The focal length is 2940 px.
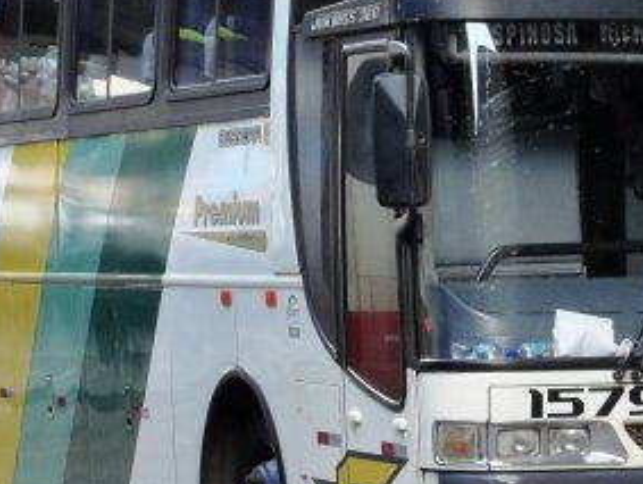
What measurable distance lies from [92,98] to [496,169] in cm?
408

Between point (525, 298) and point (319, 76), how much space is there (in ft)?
4.90

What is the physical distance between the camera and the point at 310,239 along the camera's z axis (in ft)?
36.6

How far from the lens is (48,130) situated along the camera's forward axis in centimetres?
1448

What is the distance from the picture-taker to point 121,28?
13.5 metres

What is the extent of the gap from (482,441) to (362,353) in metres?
0.82

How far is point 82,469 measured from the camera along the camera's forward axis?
14081 millimetres

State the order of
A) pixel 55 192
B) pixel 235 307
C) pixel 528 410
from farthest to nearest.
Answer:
pixel 55 192 → pixel 235 307 → pixel 528 410

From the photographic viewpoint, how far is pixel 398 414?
10.3m

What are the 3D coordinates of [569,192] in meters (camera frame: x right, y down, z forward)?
(0.86, -0.17, 10.19)

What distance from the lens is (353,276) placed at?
1077 centimetres

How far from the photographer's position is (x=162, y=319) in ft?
42.6

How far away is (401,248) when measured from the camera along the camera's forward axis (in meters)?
10.2

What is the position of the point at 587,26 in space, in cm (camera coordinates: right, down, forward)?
(93, -76, 1028)

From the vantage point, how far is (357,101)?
34.6ft

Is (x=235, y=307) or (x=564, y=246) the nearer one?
(x=564, y=246)

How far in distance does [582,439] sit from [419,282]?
0.78 metres

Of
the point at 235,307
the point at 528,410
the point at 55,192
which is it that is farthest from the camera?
the point at 55,192

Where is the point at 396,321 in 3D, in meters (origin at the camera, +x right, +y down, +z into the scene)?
(0.26, 0.28, 10.32)

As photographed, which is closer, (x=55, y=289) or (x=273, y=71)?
(x=273, y=71)

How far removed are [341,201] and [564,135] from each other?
3.37 ft

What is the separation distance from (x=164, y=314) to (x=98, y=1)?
1.73 meters
